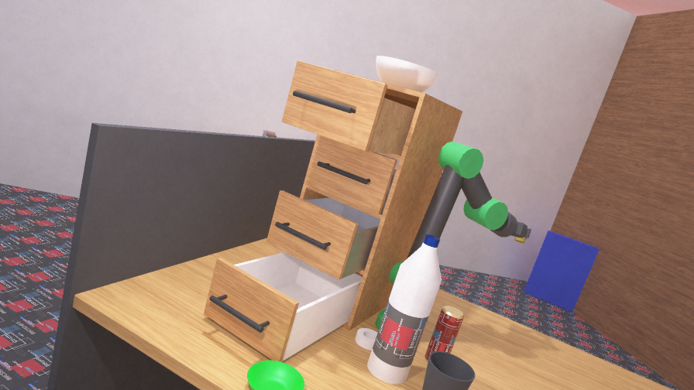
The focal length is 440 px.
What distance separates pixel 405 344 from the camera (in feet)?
2.913

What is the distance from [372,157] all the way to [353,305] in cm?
35.7

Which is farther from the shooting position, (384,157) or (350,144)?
(384,157)

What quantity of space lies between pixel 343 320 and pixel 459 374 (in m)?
0.304

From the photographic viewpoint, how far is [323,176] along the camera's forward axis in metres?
1.072

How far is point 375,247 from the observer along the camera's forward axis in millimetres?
1025

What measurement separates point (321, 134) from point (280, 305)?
0.342 metres

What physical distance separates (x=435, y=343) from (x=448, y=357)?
140 mm

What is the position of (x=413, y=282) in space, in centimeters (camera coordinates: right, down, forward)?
(13.1, 17.2, 86.4)

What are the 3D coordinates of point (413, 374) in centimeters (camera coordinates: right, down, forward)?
(14.4, 39.2, 96.1)

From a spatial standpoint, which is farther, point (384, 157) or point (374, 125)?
point (384, 157)

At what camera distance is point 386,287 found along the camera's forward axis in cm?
119.9

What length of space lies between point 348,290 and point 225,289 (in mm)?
281

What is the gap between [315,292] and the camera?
1.175m

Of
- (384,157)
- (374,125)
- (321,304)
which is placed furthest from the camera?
(384,157)

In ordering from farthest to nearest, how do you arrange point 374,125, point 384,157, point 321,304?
point 384,157 > point 321,304 > point 374,125

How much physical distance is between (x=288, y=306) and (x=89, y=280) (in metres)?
0.432

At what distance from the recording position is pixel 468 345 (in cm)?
117.3

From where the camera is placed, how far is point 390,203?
3.299ft

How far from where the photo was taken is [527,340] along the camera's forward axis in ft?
4.307

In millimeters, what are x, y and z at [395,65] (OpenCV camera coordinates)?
(115, -309, 1051)

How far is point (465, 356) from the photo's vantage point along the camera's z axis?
1.110 meters
